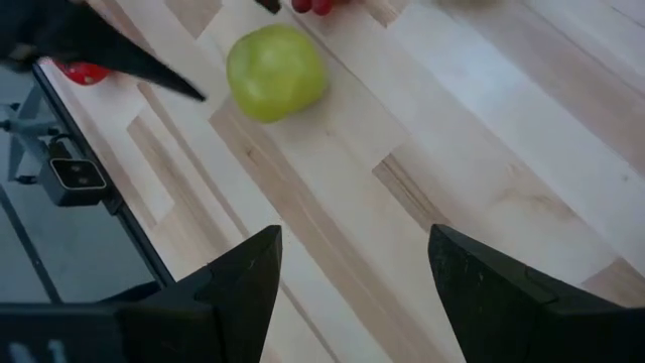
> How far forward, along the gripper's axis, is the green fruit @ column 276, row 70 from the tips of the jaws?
15.4 centimeters
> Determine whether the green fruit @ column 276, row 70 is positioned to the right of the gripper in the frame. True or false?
False
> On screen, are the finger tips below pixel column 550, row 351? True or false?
False
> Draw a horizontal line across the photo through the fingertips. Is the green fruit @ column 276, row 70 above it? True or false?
True
